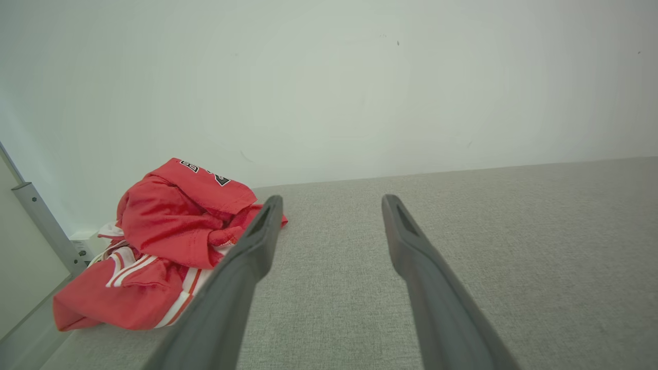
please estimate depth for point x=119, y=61 572 millimetres
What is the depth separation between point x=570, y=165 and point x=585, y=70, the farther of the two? 89 millimetres
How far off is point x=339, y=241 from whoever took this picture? 298 millimetres
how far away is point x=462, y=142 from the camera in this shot 604 millimetres
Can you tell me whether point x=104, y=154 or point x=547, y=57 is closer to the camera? point x=547, y=57
